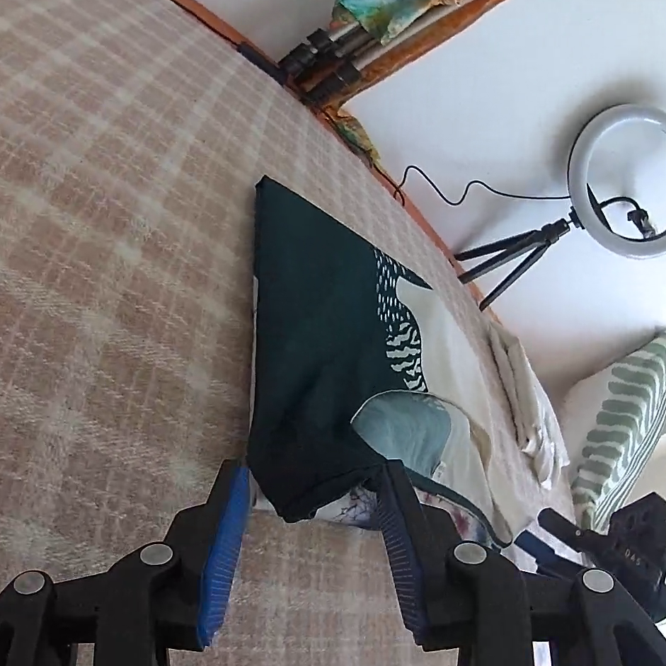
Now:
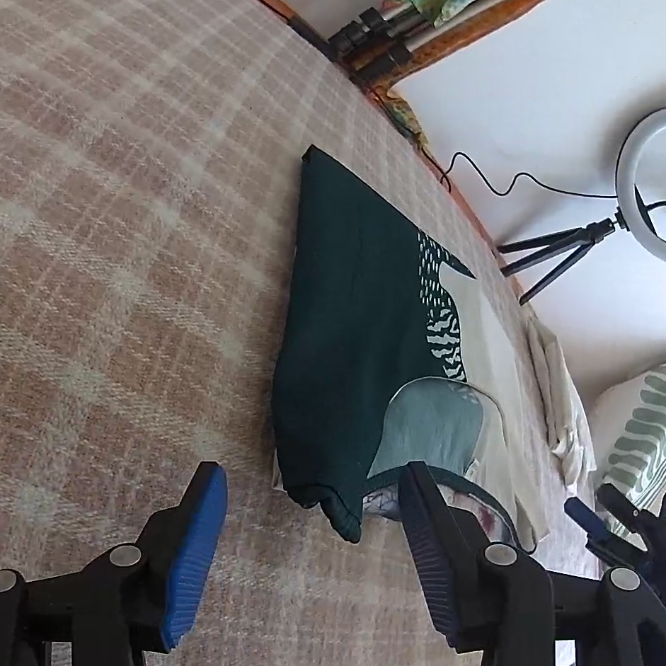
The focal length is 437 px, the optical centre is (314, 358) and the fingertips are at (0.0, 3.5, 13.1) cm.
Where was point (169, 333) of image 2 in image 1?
[139, 370]
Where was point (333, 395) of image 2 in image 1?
[298, 417]
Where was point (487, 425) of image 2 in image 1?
[454, 430]
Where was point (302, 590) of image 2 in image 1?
[285, 603]
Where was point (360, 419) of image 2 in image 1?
[327, 436]
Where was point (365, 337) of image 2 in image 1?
[326, 358]
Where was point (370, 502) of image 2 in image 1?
[344, 514]
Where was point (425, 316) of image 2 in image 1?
[384, 331]
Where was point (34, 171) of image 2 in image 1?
[1, 220]
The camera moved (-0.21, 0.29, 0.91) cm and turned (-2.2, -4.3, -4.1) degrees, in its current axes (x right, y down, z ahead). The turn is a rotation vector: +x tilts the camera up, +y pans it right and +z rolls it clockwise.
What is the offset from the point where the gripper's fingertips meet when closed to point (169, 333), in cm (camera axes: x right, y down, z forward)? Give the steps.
Match in image 1: (139, 370)
Lens distortion: small
With the camera's turn undone = (139, 370) rotated by (2.2, 4.3, 4.1) degrees = (176, 342)
Shift in y = 342 - 333 = 9 px, too small to triangulate
Depth by eye ~ 14.4 cm
Right of the camera ~ -5.0 cm
Down from the camera ~ -0.9 cm
Offset = (right, down, depth) - fingertips = (-5.0, -0.9, 14.4) - (0.0, 3.5, 13.1) = (-5.0, -4.4, 1.3) cm
Between the fingers? no
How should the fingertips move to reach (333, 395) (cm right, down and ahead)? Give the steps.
Match in image 1: (298, 417)
Lens distortion: small
With the camera's turn undone = (298, 417) rotated by (2.2, 4.3, 4.1) degrees = (327, 400)
Shift in x = 327 - 333 = -6 px, too small to triangulate
Depth by eye ~ 17.7 cm
Right of the camera = (x - centre x) * depth / focal length = (333 - 314) * 17.7 / 437 = 0.8 cm
Down from the camera = (y - centre y) * depth / focal length = (395 - 358) * 17.7 / 437 = 1.5 cm
Offset = (right, down, depth) - fingertips = (0.8, 1.5, 17.7) - (0.0, 3.5, 13.1) = (0.8, -2.0, 4.6) cm
Between the fingers? no
